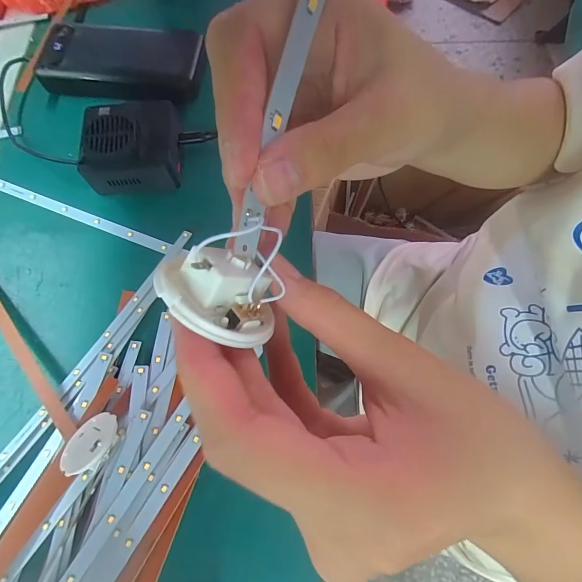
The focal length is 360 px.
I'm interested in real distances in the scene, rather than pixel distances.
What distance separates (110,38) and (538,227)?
408mm

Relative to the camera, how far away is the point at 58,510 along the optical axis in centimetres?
22.5

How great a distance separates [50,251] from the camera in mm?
300

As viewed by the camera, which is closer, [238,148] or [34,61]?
[238,148]

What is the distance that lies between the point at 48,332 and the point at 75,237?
0.082 metres

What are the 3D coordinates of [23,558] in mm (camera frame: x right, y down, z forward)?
(-161, 161, 214)

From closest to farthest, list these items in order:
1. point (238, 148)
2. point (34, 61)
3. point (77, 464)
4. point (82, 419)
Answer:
point (238, 148) < point (77, 464) < point (82, 419) < point (34, 61)

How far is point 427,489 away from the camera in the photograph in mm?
82

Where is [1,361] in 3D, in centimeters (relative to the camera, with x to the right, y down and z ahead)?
(-22.0, 5.4, 27.0)

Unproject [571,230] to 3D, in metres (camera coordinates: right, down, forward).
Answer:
(0.178, -0.038, 0.225)

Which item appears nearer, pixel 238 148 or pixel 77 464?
pixel 238 148

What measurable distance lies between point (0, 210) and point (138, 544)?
29.4 cm

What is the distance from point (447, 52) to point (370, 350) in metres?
1.707

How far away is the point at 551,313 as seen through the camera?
0.788 feet

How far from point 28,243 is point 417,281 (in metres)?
0.378

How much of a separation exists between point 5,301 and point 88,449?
0.154m

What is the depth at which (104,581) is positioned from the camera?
20.3 cm

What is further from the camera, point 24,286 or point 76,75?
point 76,75

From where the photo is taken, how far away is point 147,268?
0.972 feet

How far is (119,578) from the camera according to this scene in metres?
0.204

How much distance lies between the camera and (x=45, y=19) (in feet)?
1.264

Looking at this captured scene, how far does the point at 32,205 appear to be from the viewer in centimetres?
31.3

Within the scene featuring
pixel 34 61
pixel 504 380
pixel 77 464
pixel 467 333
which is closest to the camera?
pixel 77 464
